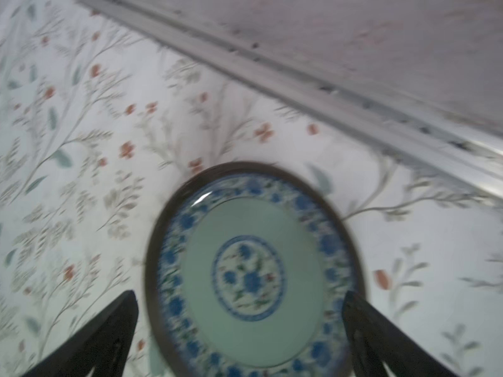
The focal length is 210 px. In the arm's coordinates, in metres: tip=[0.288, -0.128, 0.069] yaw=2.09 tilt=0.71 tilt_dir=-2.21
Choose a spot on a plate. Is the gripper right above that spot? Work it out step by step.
Plate: at (251, 277)
Spot straight below the gripper: (268, 276)
Error right in the image ~ -0.012 m
Error up in the image ~ -0.001 m
Image right, in the arm's axes = (cos(yaw), sin(yaw)) = (cos(2.09), sin(2.09)) = (-0.496, 0.868)
Image up, in the arm's axes = (-sin(yaw), cos(yaw)) = (-0.868, -0.496)
Move = error right * image right + error up * image up = -0.012 * (-0.496, 0.868) + (-0.001) * (-0.868, -0.496) = (0.007, -0.010) m
New position = tip + move = (0.288, -0.128) + (0.007, -0.010) = (0.295, -0.138) m
Length of the move = sqrt(0.007**2 + (-0.010)**2) = 0.012 m
Lined up (within 0.02 m)? 0.012 < 0.02, so yes
